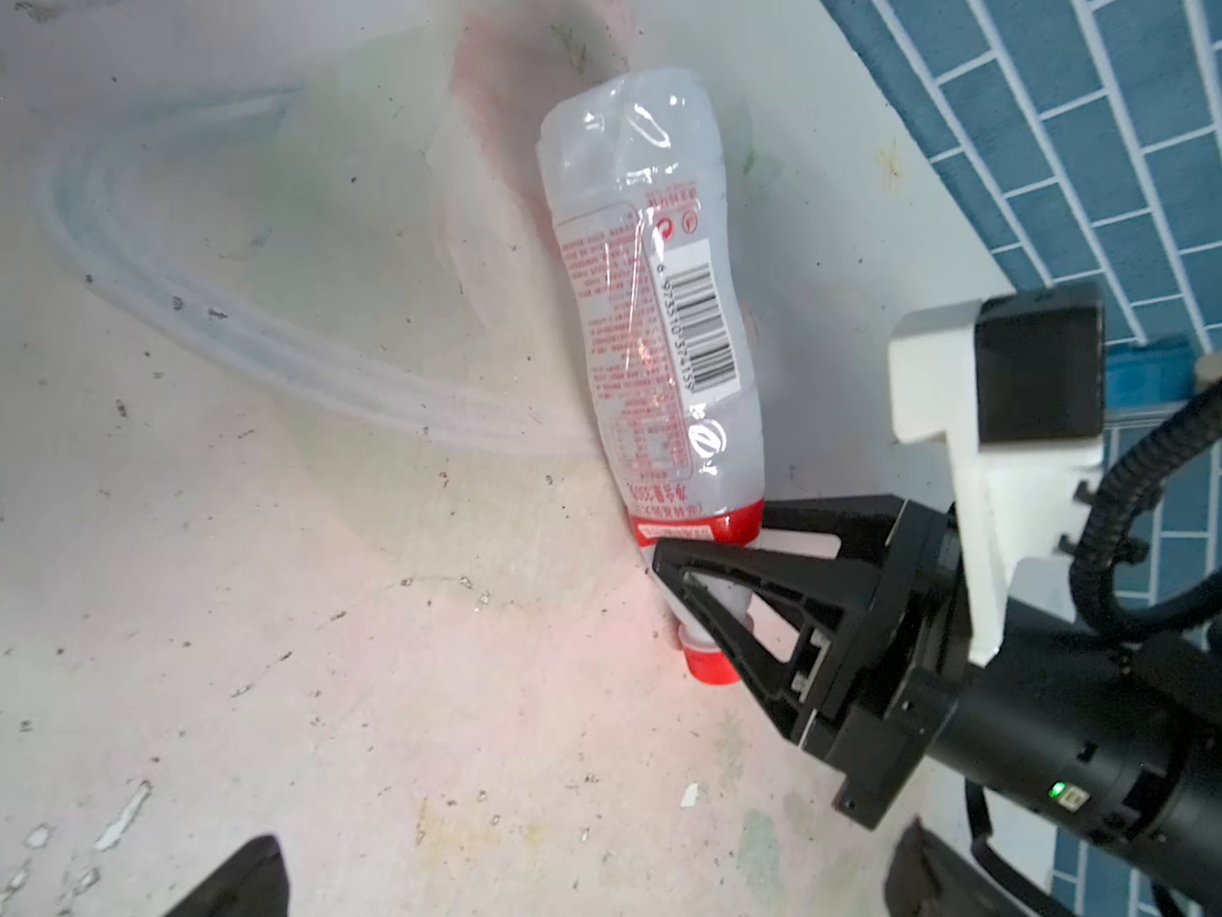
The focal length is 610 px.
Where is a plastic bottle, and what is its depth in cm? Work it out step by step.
Pixel: (629, 148)
Edges: (584, 329), (735, 299)
Span in pixels = √((735 - 584)² + (329 - 299)²) = 154 px
Real span ≈ 5.1 cm
Distance = focal length × real span / span in pixels = 610 × 5.1 / 154 = 20.2 cm
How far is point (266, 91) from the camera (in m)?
0.175
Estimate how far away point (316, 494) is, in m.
0.183
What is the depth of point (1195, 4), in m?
0.334
